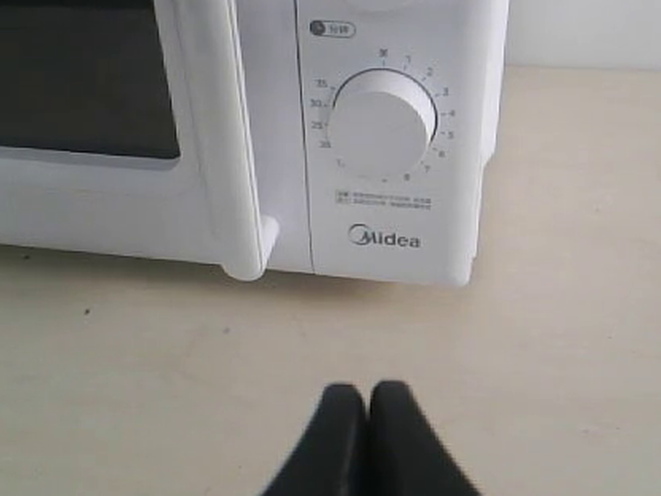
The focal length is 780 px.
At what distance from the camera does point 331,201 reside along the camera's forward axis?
373 mm

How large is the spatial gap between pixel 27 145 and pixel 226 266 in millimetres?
117

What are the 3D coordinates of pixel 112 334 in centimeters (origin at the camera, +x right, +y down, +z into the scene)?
(-11.0, 4.4, 40.6)

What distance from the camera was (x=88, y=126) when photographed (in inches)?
14.83

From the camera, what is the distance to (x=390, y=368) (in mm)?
375

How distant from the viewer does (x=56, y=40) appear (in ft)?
1.148

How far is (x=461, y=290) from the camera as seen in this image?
16.47 inches

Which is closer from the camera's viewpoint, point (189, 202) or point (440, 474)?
point (440, 474)

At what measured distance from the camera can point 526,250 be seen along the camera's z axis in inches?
17.47

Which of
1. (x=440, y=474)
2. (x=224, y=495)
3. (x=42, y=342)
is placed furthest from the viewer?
(x=42, y=342)

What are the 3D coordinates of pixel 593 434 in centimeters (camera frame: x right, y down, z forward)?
(11.3, 8.0, 33.4)

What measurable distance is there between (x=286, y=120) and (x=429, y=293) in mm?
128

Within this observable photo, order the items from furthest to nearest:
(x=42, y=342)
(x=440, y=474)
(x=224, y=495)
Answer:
(x=42, y=342)
(x=224, y=495)
(x=440, y=474)

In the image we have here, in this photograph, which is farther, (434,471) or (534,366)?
(534,366)

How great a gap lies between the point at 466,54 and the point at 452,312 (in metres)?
0.144

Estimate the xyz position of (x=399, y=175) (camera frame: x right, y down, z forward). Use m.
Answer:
(0.032, -0.033, 0.355)

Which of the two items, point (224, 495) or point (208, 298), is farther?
point (208, 298)

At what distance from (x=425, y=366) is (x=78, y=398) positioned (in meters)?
0.162

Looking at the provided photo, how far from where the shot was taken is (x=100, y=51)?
1.140ft

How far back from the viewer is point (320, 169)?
363 mm

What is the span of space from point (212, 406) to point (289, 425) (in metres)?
0.039

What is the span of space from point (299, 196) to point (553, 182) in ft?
0.671

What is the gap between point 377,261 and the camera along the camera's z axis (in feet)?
1.276
